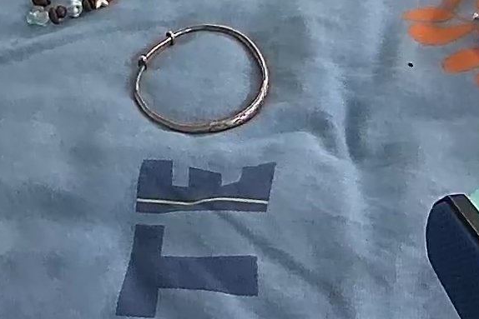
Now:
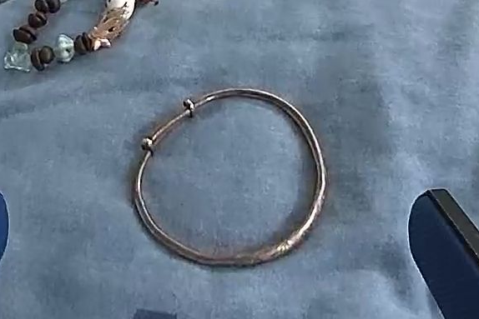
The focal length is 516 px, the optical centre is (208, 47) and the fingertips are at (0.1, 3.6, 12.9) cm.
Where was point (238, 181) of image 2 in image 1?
[208, 80]
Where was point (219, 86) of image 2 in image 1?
[191, 24]
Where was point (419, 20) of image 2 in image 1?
out of view
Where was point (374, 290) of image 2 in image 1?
[308, 141]
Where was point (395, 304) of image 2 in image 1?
[325, 151]
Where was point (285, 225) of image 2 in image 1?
[242, 105]
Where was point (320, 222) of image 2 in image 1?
[266, 102]
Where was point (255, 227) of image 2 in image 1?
[222, 107]
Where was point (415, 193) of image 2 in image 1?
[332, 82]
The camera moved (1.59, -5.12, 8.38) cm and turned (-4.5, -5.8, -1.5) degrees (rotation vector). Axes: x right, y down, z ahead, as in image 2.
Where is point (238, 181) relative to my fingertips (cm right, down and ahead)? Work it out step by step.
Same point in image 1: (208, 80)
Lens distortion: small
Without the rotation = (208, 80) rotated by (4.5, 5.8, 1.5) degrees = (260, 40)
Shift in y = 40 − 181 = -141 px
Pixels from centre = 40 − 47 = -7 px
Depth = (focal length × move down − pixels from centre × move ahead) ÷ shift = (516 × (-5.12) − (-7) × 8.38) ÷ (-141) = (-2641.92 − (-58.66)) ÷ (-141) = -2583.26 ÷ (-141) = 18.3 cm
Right of the camera ≈ 1.1 cm
Down from the camera ≈ 4.9 cm
Offset = (right, down, depth) − fingertips = (1.1, 4.9, 18.3) − (0.1, 3.6, 12.9) = (1.0, 1.3, 5.4) cm
If I closed now, would that point be between the fingertips? no
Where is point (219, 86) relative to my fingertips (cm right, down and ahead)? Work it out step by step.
Same point in image 1: (191, 24)
Lens distortion: small
Without the rotation = (191, 24) rotated by (4.5, 5.8, 1.5) degrees = (245, -17)
Shift in y = -17 − 86 = -103 px
Pixels from centre = -17 − 47 = -64 px
Depth = (focal length × move down − pixels from centre × move ahead) ÷ shift = (516 × (-5.12) − (-64) × 8.38) ÷ (-103) = (-2641.92 − (-536.32)) ÷ (-103) = -2105.6 ÷ (-103) = 20.4 cm
Right of the camera = (x − centre x) × depth ÷ focal length = (219 − 208) × 20.4 ÷ 516 = 0.4 cm
Down from the camera = (y − centre y) × depth ÷ focal length = (86 − 47) × 20.4 ÷ 516 = 1.5 cm
Offset = (right, down, depth) − fingertips = (0.4, 1.5, 20.4) − (0.1, 3.6, 12.9) = (0.3, -2.1, 7.5) cm
If I closed now, would that point be between the fingertips? no
